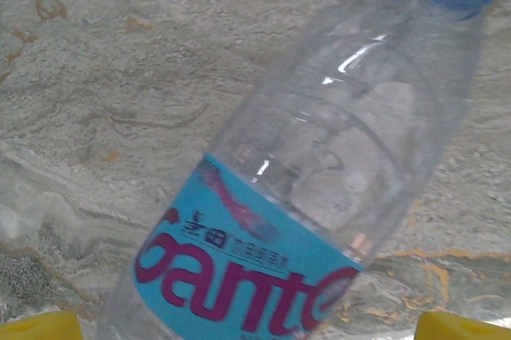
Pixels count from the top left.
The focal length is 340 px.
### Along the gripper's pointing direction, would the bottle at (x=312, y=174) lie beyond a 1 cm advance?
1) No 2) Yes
2

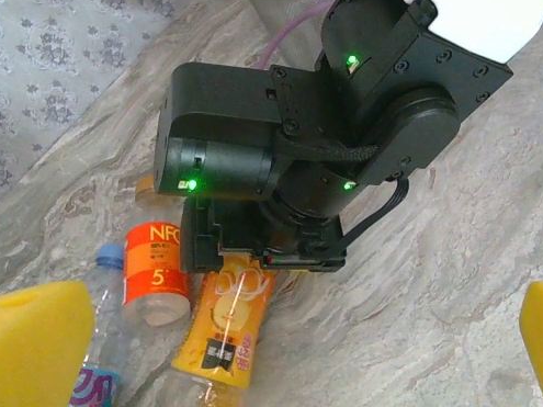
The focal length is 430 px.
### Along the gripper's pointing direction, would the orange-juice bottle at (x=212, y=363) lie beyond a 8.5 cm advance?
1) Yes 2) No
1

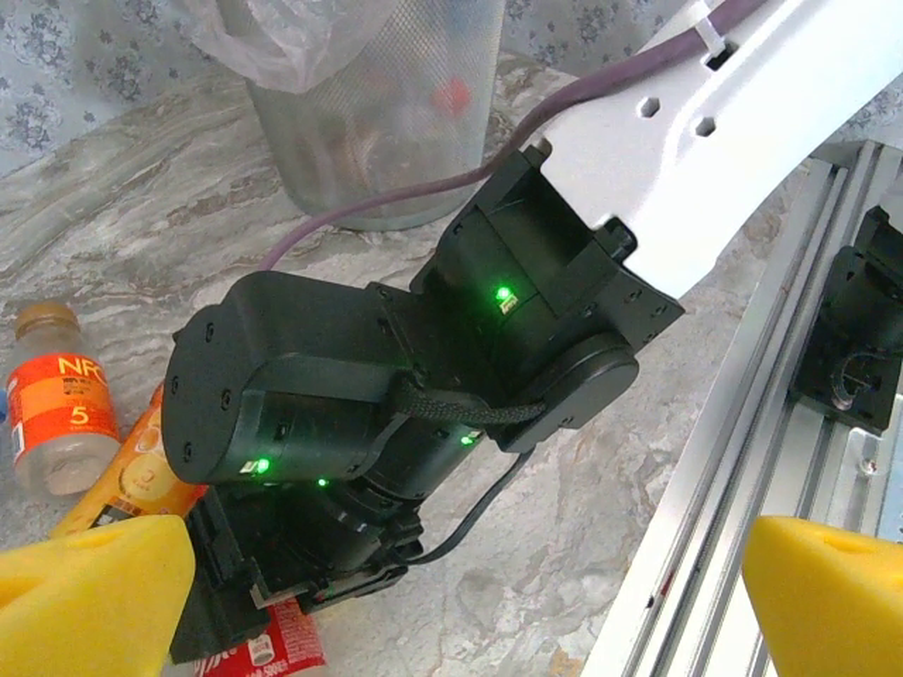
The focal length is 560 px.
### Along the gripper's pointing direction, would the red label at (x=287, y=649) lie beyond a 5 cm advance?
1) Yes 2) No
1

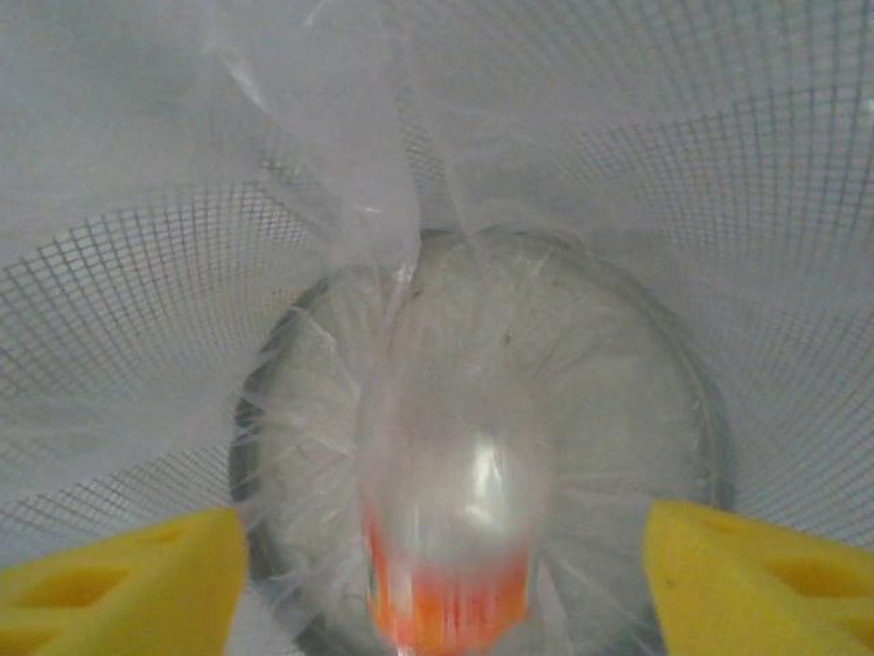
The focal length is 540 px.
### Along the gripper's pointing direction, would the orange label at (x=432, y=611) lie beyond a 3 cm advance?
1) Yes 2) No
1

